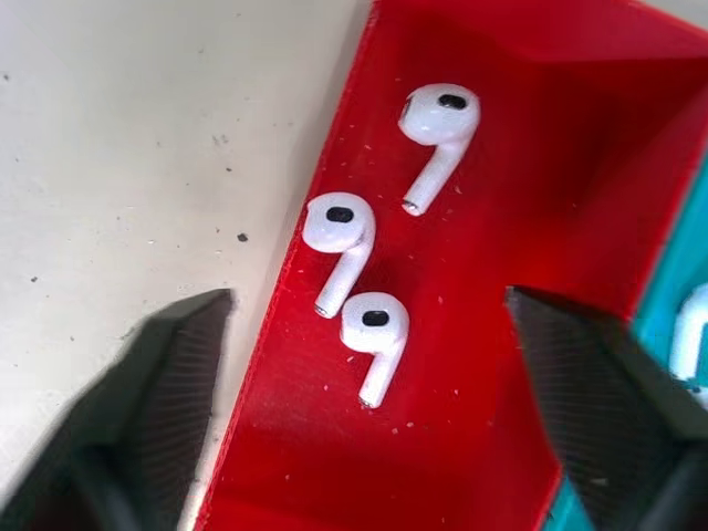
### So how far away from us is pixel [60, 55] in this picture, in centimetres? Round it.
13 cm.

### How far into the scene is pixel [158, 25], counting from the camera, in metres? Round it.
0.13 m.

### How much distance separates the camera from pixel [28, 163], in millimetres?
135 mm.

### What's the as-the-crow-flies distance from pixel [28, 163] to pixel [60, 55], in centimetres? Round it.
3 cm.

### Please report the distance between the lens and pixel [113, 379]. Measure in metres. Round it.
0.07 m.

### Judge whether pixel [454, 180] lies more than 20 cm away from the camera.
No.

